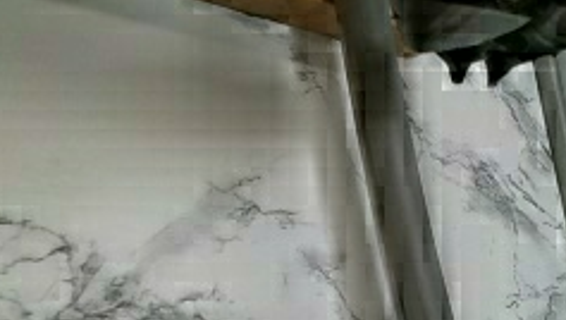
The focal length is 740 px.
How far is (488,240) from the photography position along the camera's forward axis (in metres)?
0.295

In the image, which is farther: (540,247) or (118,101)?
(540,247)

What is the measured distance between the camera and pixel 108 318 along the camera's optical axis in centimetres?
19.8

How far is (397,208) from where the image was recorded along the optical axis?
0.221 meters

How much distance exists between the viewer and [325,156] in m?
0.255

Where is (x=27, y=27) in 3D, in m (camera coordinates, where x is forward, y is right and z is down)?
(0.206, -0.068, -0.035)

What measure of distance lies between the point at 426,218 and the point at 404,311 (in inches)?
1.17

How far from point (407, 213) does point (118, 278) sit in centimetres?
8.5

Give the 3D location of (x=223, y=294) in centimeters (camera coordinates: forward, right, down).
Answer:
(21.9, -1.8, 4.0)

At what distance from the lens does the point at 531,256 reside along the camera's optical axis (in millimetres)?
309

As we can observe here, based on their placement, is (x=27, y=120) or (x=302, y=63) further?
(x=302, y=63)

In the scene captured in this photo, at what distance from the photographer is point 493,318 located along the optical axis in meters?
0.285

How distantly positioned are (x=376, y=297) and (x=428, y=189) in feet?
0.171

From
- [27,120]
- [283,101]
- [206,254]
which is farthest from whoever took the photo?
[283,101]

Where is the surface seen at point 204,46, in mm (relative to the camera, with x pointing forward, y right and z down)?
(237, -24, -35)

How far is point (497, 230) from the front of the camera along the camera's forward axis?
0.984ft

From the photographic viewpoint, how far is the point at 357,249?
0.830 feet

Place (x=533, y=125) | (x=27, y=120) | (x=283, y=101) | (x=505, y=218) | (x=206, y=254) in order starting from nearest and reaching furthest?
1. (x=27, y=120)
2. (x=206, y=254)
3. (x=283, y=101)
4. (x=505, y=218)
5. (x=533, y=125)

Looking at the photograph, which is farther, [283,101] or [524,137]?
[524,137]

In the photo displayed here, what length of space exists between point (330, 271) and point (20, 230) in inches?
3.89

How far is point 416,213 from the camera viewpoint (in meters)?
0.220

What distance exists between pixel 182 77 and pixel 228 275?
62 millimetres

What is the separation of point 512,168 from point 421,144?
0.056 metres
